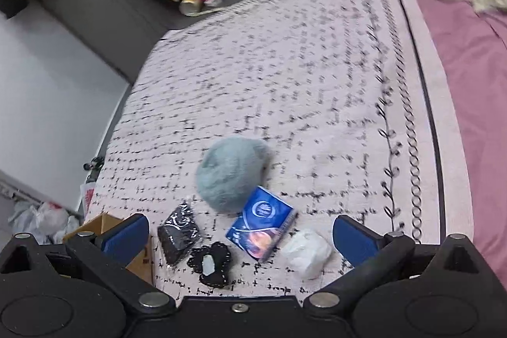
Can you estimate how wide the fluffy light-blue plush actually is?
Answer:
7.6 cm
